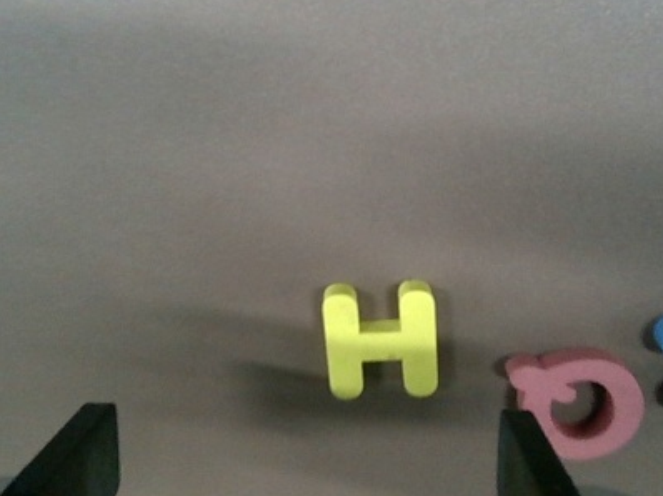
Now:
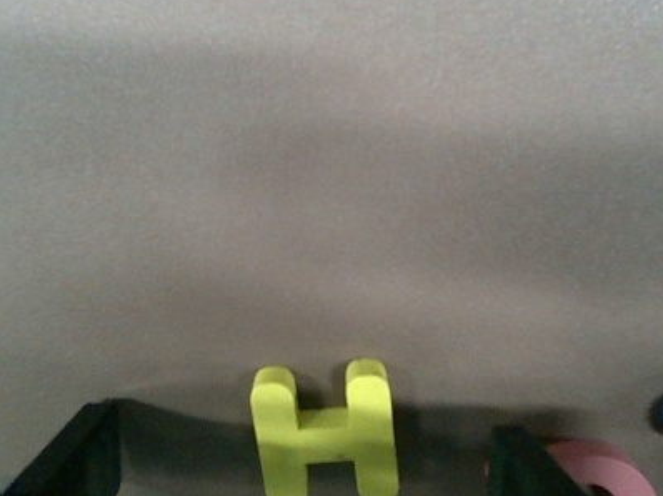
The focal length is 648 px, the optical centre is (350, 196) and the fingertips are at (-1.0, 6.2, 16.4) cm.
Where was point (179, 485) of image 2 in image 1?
[254, 377]
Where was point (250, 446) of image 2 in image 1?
[317, 346]
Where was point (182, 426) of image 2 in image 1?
[262, 328]
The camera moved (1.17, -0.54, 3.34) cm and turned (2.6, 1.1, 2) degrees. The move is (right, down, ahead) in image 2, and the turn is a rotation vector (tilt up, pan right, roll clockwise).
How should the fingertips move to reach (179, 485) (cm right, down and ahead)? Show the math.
Same point in image 1: (254, 377)
Lens distortion: small
Corrected for the turn = (254, 377) rotated by (-2.6, -1.1, -2) degrees = (247, 413)
Parallax in y = 413 - 485 = -72 px
Pixels from centre = 413 - 196 = 217 px
Depth = (focal length * move down - pixels from centre * move ahead) / parallax = (648 * (-0.54) - 217 * 3.34) / (-72) = (-349.92 - 724.78) / (-72) = -1074.7 / (-72) = 14.9 cm
Right of the camera = (x - centre x) * depth / focal length = (179 - 350) * 14.9 / 648 = -3.9 cm
Down from the camera = (y - centre y) * depth / focal length = (485 - 196) * 14.9 / 648 = 6.6 cm
Offset = (right, down, depth) - fingertips = (-3.9, 6.6, 14.9) - (-1.0, 6.2, 16.4) = (-2.9, 0.4, -1.5) cm
Would the fingertips close on that exact spot? maybe
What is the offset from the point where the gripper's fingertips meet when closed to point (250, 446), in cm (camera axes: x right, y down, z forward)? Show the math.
Same point in image 1: (317, 346)
Lens distortion: small
Corrected for the turn = (317, 346) rotated by (-2.6, -1.1, -2) degrees = (310, 379)
Parallax in y = 379 - 446 = -67 px
Pixels from centre = 379 - 196 = 183 px
Depth = (focal length * move down - pixels from centre * move ahead) / parallax = (648 * (-0.54) - 183 * 3.34) / (-67) = (-349.92 - 611.22) / (-67) = -961.14 / (-67) = 14.3 cm
Right of the camera = (x - centre x) * depth / focal length = (250 - 350) * 14.3 / 648 = -2.2 cm
Down from the camera = (y - centre y) * depth / focal length = (446 - 196) * 14.3 / 648 = 5.5 cm
Offset = (right, down, depth) - fingertips = (-2.2, 5.5, 14.3) - (-1.0, 6.2, 16.4) = (-1.2, -0.7, -2.1) cm
Would the fingertips close on that exact spot? yes
